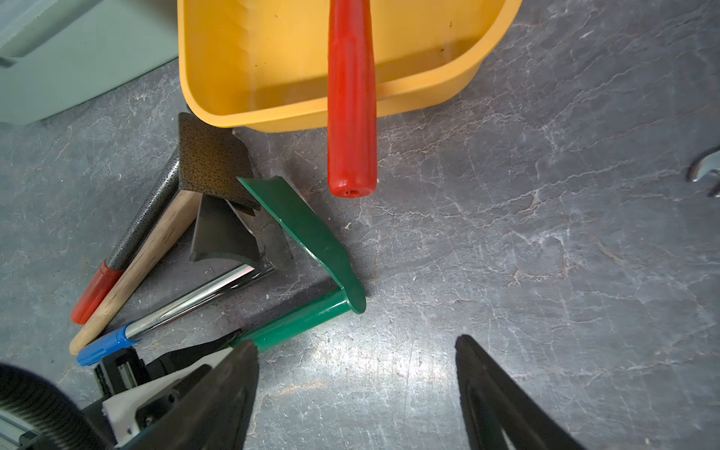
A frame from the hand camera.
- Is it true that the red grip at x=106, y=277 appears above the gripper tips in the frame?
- Yes
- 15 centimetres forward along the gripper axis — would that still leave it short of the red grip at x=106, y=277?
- Yes
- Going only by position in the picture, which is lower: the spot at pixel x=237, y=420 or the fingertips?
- The spot at pixel x=237, y=420
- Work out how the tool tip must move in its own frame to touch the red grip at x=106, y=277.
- Left 31.7 centimetres, then down 11.9 centimetres, then forward 19.0 centimetres
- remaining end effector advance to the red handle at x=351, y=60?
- Approx. 9.0 centimetres
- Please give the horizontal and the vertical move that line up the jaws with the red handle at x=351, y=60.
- Left 0.3 centimetres, then up 9.8 centimetres
